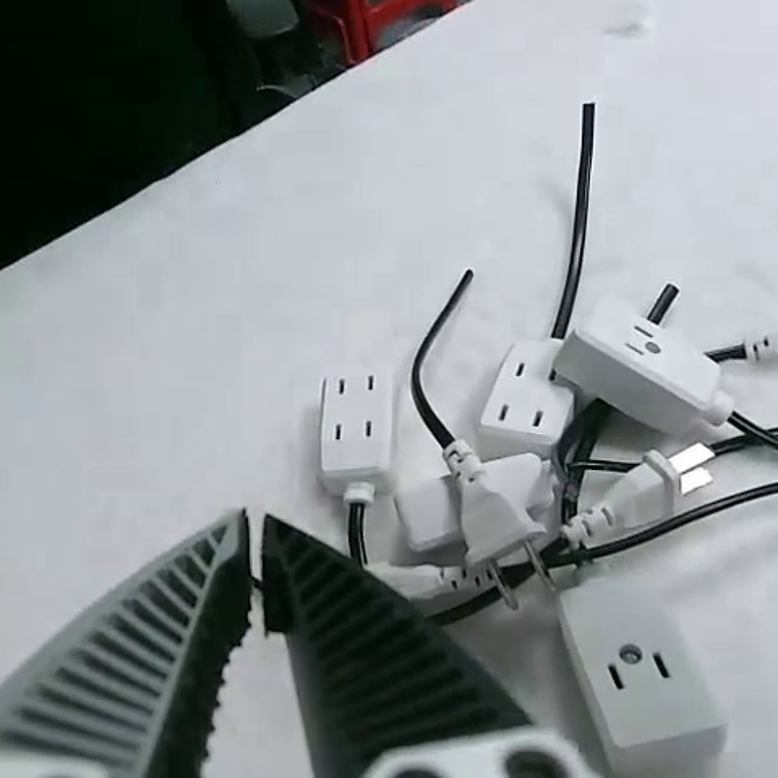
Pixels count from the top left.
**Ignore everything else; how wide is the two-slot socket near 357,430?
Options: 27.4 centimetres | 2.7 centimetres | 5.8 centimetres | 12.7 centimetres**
2.7 centimetres

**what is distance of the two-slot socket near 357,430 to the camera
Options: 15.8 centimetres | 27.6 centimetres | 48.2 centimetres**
27.6 centimetres

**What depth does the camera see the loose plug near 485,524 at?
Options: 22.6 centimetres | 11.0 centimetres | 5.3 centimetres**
22.6 centimetres

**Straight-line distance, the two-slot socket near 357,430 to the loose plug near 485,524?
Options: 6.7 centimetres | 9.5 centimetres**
6.7 centimetres

